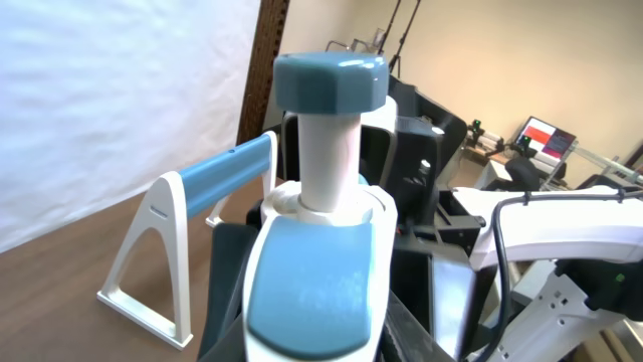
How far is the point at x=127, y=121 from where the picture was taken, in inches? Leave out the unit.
27.0
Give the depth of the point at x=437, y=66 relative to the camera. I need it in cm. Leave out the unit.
425.2
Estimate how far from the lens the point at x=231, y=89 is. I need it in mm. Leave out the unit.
1007
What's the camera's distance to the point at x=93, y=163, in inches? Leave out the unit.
25.5
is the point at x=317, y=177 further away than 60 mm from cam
yep
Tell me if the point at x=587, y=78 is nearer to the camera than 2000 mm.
nope
